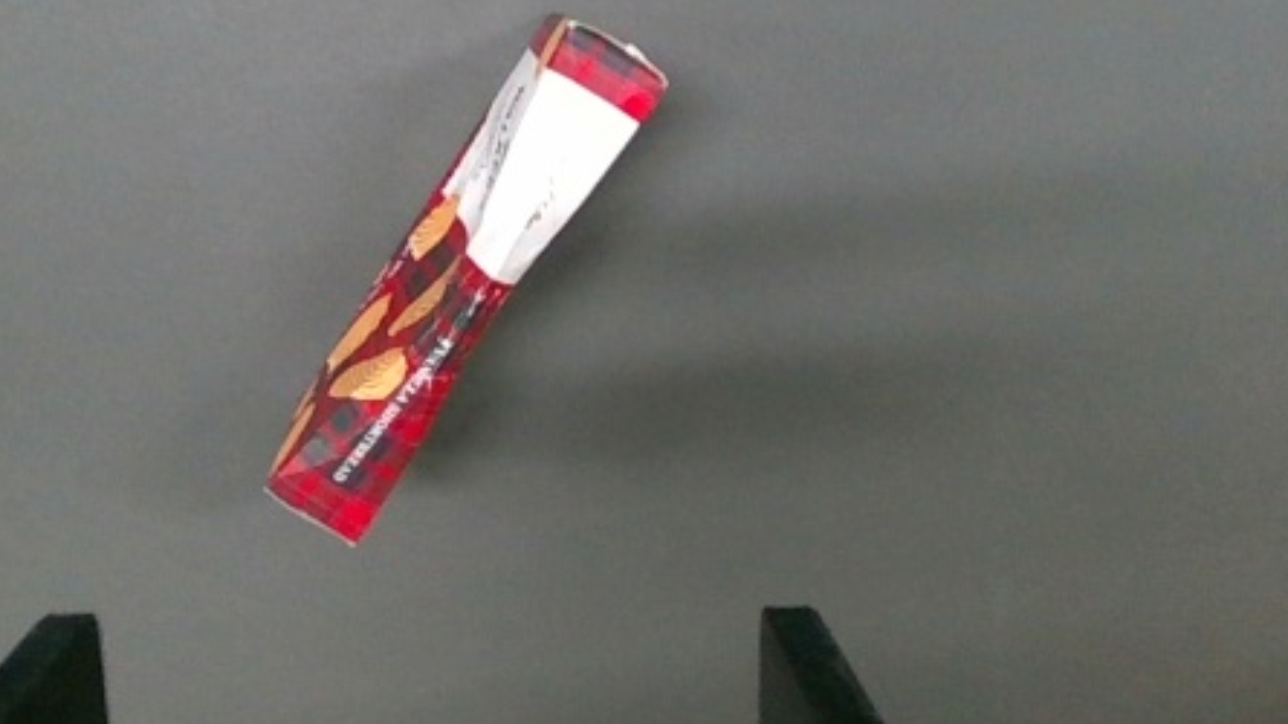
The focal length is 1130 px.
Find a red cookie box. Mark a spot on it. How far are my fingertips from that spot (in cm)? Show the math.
Where the fingertips would meet: at (423, 621), depth ≈ 16.3 cm
Red cookie box: at (470, 276), depth ≈ 40.1 cm
Forward = object depth - fingertip depth = 40.1 - 16.3 = 23.8 cm
Right of the fingertips ≈ -0.1 cm
Down from the fingertips ≈ -4.7 cm
Straight-line distance = √(forward² + right² + down²) = √(23.8² + (-0.1)² + (-4.7)²) = 24.3 cm
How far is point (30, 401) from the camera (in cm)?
52.0
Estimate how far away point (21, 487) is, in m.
0.529
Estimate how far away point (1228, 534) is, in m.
0.537
